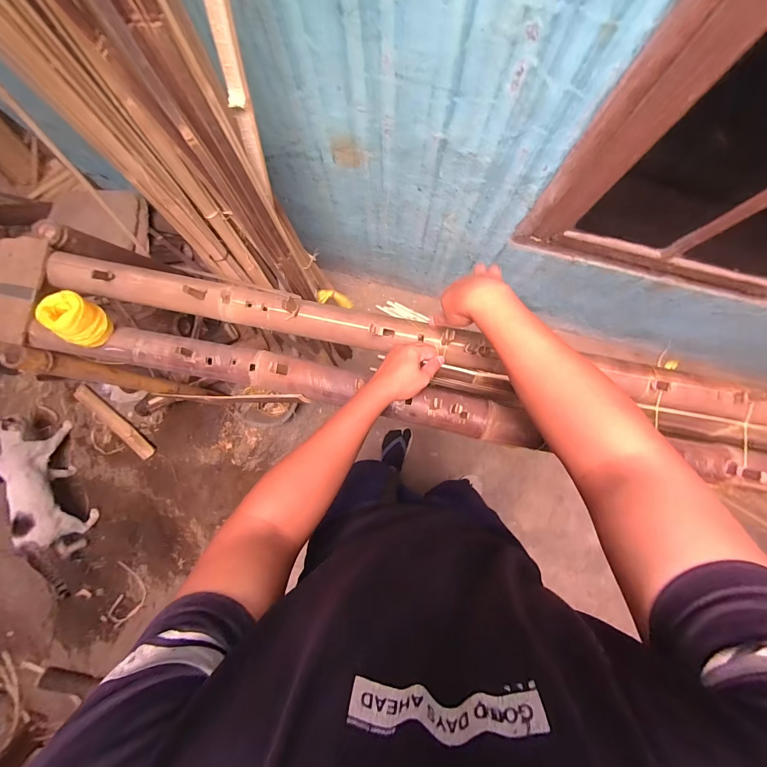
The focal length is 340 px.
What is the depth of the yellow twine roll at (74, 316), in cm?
59.2
